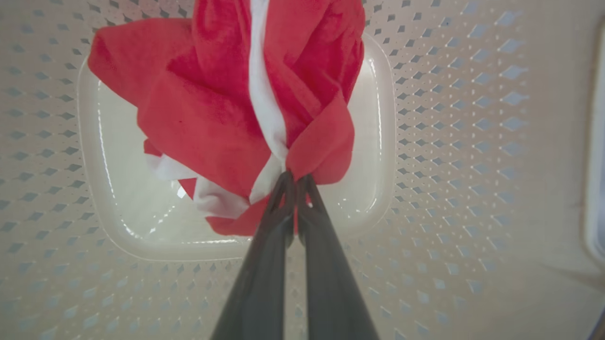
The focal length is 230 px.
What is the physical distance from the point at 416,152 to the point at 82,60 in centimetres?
26.5

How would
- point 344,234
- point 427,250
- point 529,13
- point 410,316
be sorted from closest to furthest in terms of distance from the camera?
1. point 529,13
2. point 410,316
3. point 427,250
4. point 344,234

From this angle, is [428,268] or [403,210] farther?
[403,210]

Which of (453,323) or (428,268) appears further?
(428,268)

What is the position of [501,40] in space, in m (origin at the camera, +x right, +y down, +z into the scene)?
(0.107, -0.065, 0.117)

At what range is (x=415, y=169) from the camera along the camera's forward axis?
0.196 metres

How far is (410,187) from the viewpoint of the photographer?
200 millimetres

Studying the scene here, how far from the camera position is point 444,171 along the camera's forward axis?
0.559 feet

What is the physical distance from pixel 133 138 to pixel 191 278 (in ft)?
0.408

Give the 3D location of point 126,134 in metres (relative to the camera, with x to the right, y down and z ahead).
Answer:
(-0.145, -0.024, 0.189)

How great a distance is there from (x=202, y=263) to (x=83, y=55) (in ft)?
0.598

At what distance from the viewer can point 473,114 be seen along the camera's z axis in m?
0.144

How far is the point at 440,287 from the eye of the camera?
14.0cm

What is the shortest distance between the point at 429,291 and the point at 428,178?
3.27 inches

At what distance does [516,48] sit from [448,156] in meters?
0.077

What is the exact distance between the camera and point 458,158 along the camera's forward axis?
160 mm

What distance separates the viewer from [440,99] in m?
0.166

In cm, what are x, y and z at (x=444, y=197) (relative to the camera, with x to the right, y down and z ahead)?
(10.7, 2.5, 17.1)

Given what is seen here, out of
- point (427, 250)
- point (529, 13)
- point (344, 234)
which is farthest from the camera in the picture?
point (344, 234)

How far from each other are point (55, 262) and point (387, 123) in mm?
262

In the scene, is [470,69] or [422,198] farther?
[422,198]

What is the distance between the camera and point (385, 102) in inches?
8.24

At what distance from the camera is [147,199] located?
0.200 m
